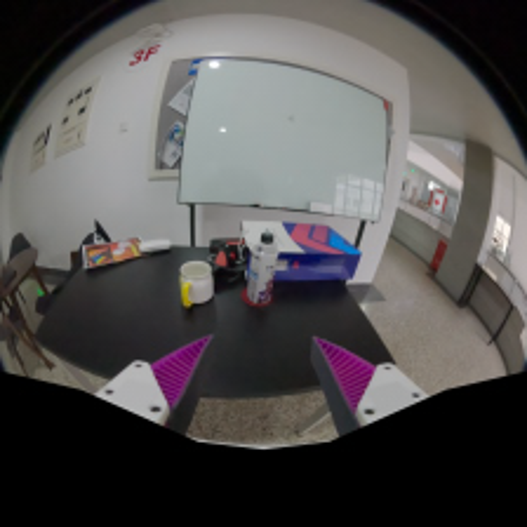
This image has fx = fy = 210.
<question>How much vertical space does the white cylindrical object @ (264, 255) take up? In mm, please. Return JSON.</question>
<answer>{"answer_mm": 178}</answer>
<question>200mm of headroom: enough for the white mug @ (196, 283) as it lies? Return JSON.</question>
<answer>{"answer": true}</answer>
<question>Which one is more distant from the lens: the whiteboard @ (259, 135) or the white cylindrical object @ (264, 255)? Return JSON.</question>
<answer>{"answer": "whiteboard"}</answer>
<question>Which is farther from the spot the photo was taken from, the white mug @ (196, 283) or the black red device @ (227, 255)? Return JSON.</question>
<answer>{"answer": "black red device"}</answer>
